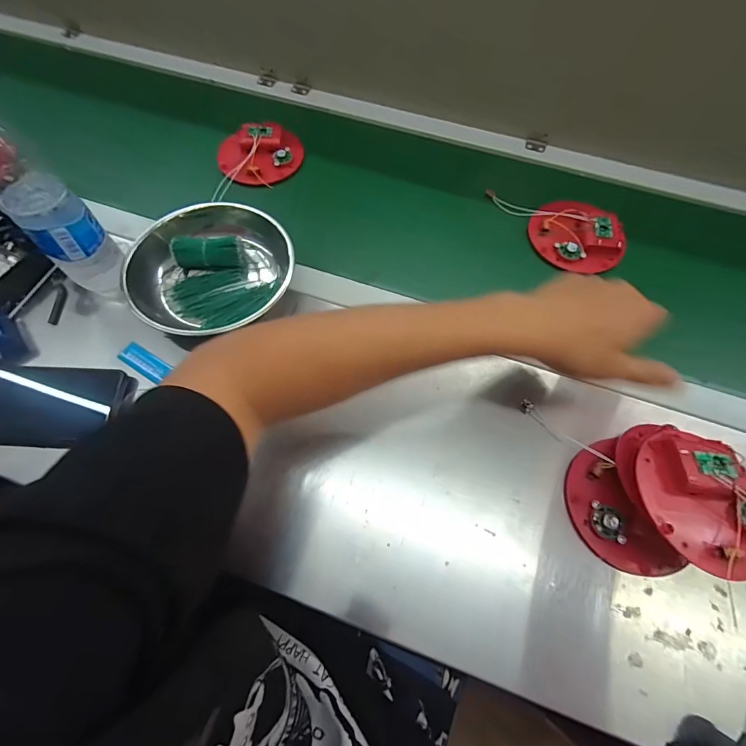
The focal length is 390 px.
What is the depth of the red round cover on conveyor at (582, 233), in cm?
50.9
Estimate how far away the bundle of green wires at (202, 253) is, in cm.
47.2
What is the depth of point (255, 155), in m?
0.553
